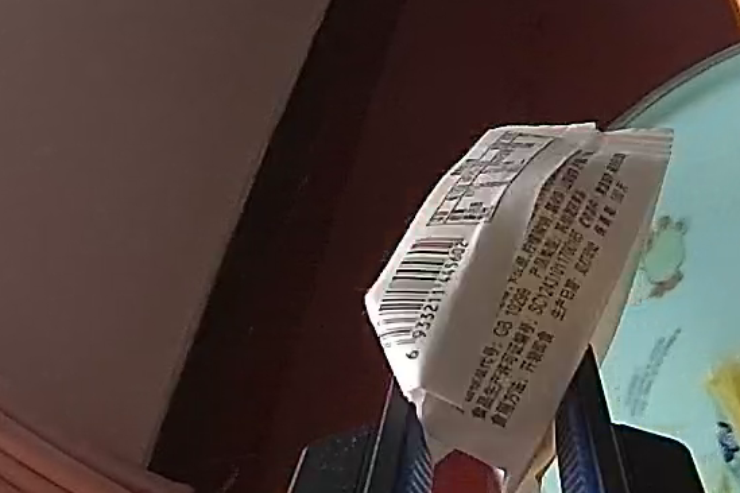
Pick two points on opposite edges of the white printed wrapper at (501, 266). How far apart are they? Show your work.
Real span: about 3.4 cm
Endpoints: (414, 218), (614, 329)
Apparent span = sqrt((614 - 414)^2 + (329 - 218)^2) = 229 px
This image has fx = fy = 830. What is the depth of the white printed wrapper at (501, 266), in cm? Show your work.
Distance from the camera = focal length * real span / apparent span = 830 * 3.4 / 229 = 12.3 cm
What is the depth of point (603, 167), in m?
0.141
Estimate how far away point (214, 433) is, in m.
1.136
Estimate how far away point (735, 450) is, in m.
0.312
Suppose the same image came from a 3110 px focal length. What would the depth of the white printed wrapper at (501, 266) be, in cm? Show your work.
Distance from the camera = focal length * real span / apparent span = 3110 * 3.4 / 229 = 46.2 cm
